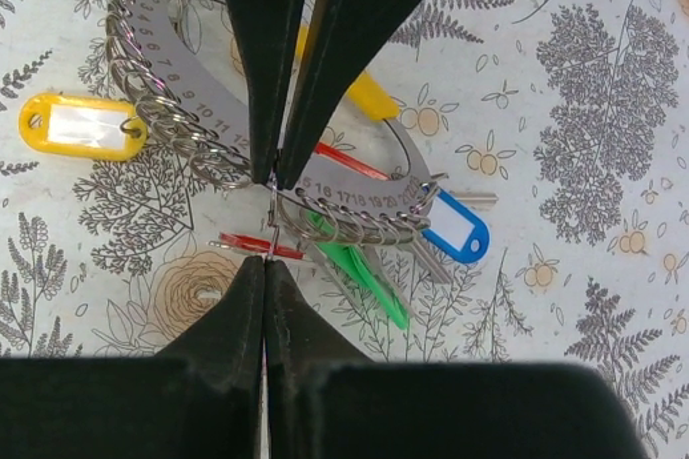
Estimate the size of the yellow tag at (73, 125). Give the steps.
True size: about 4.6 cm
Opposite edges: (19, 119), (145, 135)
Size in the image = sqrt((145 - 19)^2 + (135 - 119)^2) = 127 px
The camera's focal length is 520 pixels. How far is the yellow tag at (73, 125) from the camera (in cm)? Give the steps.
Depth = focal length * true size / size in the image = 520 * 4.6 / 127 = 18.8 cm
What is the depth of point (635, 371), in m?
0.260
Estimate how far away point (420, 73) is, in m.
0.236
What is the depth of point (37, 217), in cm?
19.4
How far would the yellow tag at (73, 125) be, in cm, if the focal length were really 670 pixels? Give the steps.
Depth = focal length * true size / size in the image = 670 * 4.6 / 127 = 24.3 cm
